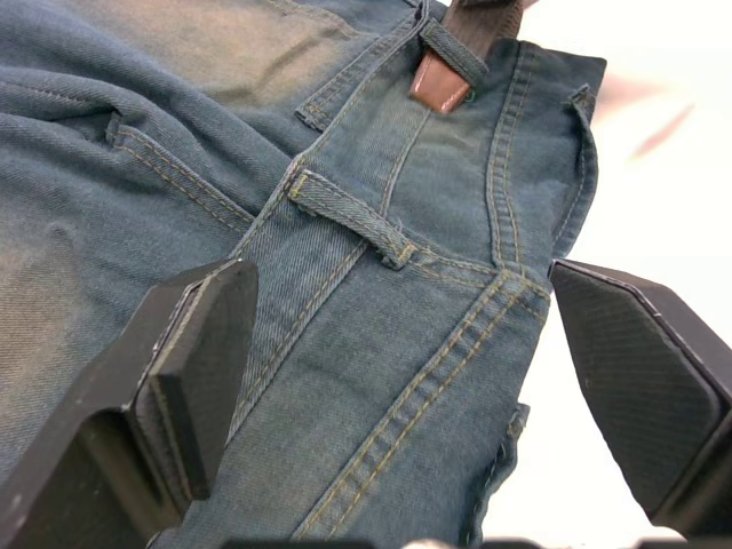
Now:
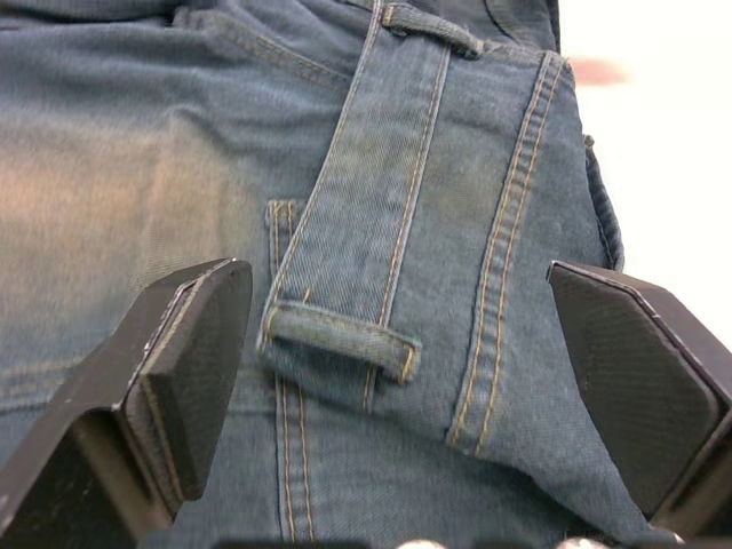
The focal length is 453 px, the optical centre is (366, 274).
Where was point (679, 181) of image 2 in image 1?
[647, 203]
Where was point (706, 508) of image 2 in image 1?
on the gripper
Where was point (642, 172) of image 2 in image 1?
[612, 195]
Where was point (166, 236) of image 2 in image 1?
hidden
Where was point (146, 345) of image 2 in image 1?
on the gripper
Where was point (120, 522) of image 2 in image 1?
on the gripper
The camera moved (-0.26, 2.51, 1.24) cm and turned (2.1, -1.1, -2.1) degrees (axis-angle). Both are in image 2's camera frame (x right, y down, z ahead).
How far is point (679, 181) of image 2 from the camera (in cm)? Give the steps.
Same point in image 1: (647, 203)
Lens distortion: small
Without the rotation = (647, 203) rotated by (-2.1, 1.1, 2.1) degrees = (660, 230)
Disparity in y = 230 - 181 = 49 px
Pixels from centre = 230 - 274 = -44 px
Depth = (focal length · move down - pixels from centre · move ahead) / disparity = (453 · 2.51 - (-44) · 1.24) / 49 = (1137.03 - (-54.56)) / 49 = 1191.59 / 49 = 24.3 cm
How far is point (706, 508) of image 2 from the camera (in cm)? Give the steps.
Same point in image 1: it moves with the camera, so can't triangulate
Depth ≈ 6.2 cm
